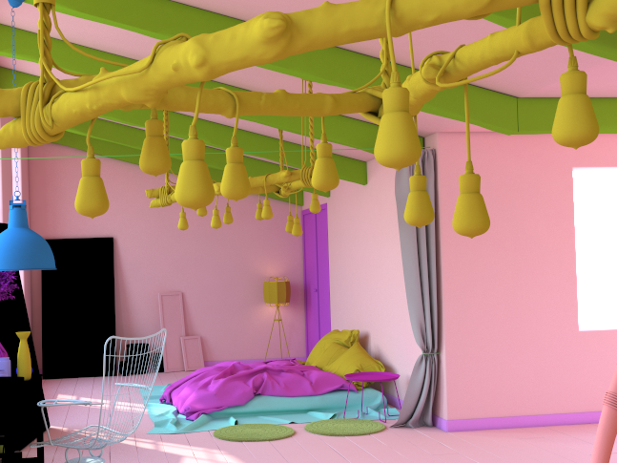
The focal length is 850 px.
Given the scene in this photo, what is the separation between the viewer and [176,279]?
543 inches

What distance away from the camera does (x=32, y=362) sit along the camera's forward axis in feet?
28.7

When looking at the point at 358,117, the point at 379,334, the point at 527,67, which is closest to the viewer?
the point at 527,67

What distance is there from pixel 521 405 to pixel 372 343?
2.50 metres

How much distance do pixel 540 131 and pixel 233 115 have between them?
4.56 meters

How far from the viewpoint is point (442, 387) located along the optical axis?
8.46 meters

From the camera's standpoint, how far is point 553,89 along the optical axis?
6546 millimetres

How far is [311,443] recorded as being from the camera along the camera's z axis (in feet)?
25.9

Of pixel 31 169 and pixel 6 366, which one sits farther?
pixel 31 169

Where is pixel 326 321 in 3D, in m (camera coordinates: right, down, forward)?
(0.27, 1.37, 12.93)

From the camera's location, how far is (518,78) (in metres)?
6.38

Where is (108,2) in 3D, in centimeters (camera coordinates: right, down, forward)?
(-146, -167, 612)

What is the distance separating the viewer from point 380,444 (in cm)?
783

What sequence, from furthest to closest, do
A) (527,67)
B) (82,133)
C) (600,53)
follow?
(82,133)
(527,67)
(600,53)

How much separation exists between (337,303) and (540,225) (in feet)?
13.8

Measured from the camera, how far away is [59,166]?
529 inches

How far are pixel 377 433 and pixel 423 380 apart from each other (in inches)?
29.8

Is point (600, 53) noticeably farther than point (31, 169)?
No

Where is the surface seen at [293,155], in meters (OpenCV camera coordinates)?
(-0.19, -0.94, 10.53)

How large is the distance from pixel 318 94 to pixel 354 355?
24.3 feet

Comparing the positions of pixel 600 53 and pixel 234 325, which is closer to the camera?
pixel 600 53

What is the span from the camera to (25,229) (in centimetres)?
591

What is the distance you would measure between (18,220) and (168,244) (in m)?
7.88
